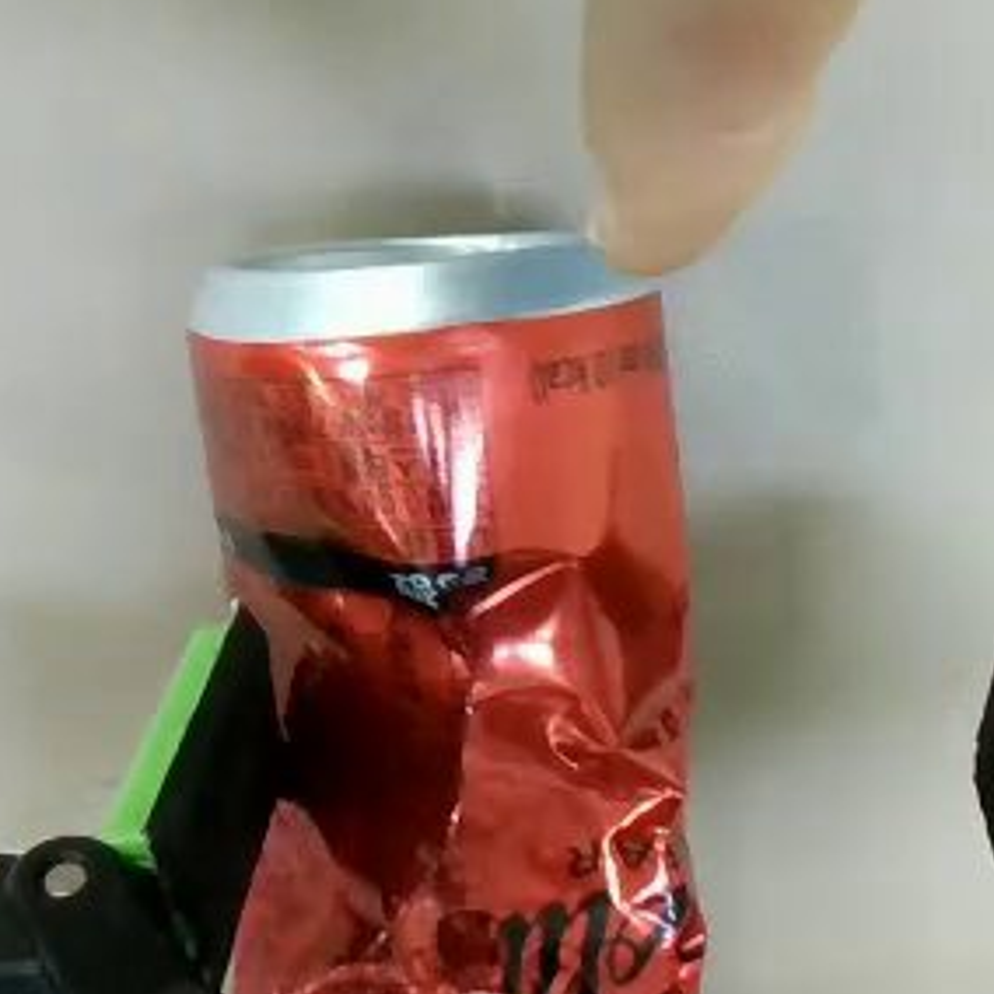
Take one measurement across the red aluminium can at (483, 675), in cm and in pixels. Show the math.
Actual size ≈ 4.6 cm
Opposite edges: (277, 688), (689, 663)
Size in pixels = √((689 − 277)² + (688 − 663)²) = 413 px
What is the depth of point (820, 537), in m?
0.17
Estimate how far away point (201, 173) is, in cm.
15.5
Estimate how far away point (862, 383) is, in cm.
17.3
